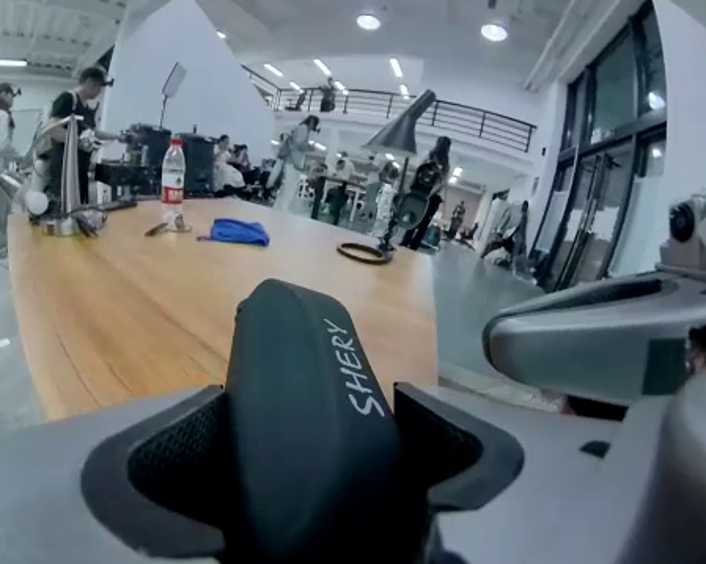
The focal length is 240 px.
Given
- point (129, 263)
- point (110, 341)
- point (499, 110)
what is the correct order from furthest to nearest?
1. point (499, 110)
2. point (129, 263)
3. point (110, 341)

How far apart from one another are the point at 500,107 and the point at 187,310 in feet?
24.29

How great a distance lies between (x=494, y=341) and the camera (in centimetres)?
9.4

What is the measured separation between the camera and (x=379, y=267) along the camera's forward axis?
600mm

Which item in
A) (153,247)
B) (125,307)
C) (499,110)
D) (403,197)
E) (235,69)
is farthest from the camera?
(499,110)

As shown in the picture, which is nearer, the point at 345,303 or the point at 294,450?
the point at 294,450

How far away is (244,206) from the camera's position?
96.2cm

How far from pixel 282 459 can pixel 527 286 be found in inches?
194.16

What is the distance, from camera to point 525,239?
4.57m

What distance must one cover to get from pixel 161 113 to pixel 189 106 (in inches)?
32.02

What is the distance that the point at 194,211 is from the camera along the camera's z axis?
2.184ft

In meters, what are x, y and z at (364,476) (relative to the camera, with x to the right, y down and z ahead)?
(0.006, 0.062, 0.065)

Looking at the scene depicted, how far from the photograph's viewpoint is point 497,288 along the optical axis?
3.18m

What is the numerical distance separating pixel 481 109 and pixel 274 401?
7280mm

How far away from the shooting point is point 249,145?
4.29 meters

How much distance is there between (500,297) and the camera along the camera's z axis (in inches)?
111.08

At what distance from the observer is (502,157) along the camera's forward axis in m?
5.21

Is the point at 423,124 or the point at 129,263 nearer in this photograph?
the point at 129,263

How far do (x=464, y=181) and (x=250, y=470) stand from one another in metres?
7.13

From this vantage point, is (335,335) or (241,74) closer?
(335,335)

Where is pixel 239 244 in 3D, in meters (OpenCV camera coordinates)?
(-0.250, -0.084, 0.484)

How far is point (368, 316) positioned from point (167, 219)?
22.68 inches

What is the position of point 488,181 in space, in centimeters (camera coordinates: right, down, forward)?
(363.6, -257.5, 575.2)
